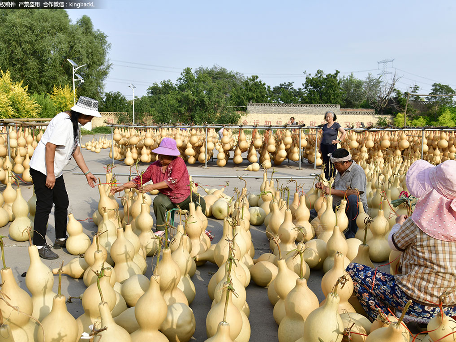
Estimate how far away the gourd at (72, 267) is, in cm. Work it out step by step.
Edge pixels: (53, 273), (84, 258)
Actual size ≈ 33.2 cm
Apparent size = √((84 - 53)² + (273 - 258)²) = 34 px
Focal length ≈ 370 px
Depth = focal length · actual size / apparent size = 370 · 33.2 / 34 = 361.3 cm
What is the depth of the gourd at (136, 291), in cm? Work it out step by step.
Edge pixels: (146, 277), (126, 303)
Actual size ≈ 25.1 cm
Apparent size = √((146 - 126)² + (303 - 277)²) = 33 px
Depth = focal length · actual size / apparent size = 370 · 25.1 / 33 = 281.4 cm
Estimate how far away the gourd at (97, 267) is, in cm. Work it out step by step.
Edge pixels: (84, 284), (107, 263)
Actual size ≈ 24.6 cm
Apparent size = √((107 - 84)² + (284 - 263)²) = 31 px
Depth = focal length · actual size / apparent size = 370 · 24.6 / 31 = 293.6 cm
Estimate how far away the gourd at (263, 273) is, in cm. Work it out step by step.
Edge pixels: (255, 283), (274, 264)
Actual size ≈ 24.6 cm
Apparent size = √((274 - 255)² + (283 - 264)²) = 27 px
Depth = focal length · actual size / apparent size = 370 · 24.6 / 27 = 337.1 cm
